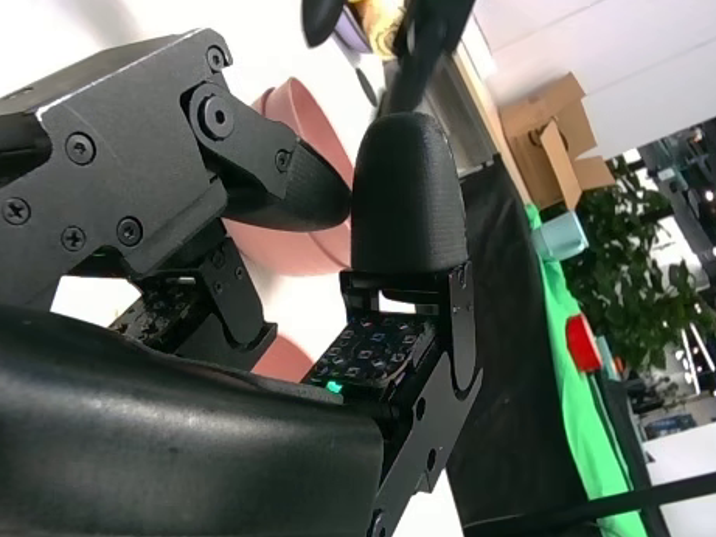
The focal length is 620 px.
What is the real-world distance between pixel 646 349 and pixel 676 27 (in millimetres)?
2163

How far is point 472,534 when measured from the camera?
2.793ft

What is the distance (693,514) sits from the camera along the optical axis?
1.596 meters

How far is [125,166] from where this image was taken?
86 millimetres

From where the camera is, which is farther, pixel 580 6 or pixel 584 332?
pixel 580 6

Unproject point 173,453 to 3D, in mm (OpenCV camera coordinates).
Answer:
(-19, 19, 65)

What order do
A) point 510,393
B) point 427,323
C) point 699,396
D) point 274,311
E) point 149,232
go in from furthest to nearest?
1. point 699,396
2. point 510,393
3. point 274,311
4. point 427,323
5. point 149,232

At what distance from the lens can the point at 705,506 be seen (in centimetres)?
159.6

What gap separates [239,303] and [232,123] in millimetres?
45

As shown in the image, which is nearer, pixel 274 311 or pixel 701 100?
pixel 274 311

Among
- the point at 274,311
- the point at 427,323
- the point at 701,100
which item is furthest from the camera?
the point at 701,100

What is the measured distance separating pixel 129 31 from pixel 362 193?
302 mm

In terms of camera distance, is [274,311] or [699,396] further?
[699,396]

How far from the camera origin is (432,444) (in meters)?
0.119

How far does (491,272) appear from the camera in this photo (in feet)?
3.582

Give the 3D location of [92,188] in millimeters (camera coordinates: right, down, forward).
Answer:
(-35, -10, 82)

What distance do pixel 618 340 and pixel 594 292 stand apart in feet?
1.098

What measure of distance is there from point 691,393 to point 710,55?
323.0 cm

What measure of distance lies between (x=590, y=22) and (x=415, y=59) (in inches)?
83.61

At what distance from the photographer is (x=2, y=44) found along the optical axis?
0.273 m

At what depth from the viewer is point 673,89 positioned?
7.511 ft

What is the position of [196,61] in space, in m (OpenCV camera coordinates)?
(-0.025, -0.032, 0.097)

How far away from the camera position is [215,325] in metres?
0.127
